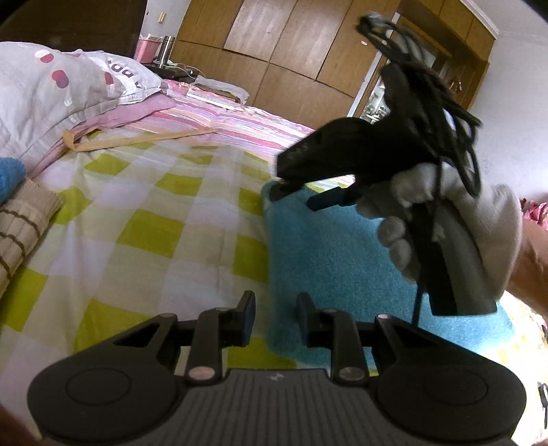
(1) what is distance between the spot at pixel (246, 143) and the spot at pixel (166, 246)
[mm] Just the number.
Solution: 462
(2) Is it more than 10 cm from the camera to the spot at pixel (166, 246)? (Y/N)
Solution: Y
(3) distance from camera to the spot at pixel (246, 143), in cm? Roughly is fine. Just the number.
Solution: 60
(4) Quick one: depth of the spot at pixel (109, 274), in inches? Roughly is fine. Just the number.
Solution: 7
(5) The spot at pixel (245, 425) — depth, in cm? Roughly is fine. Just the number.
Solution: 4
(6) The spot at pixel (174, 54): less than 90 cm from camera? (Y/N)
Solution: N
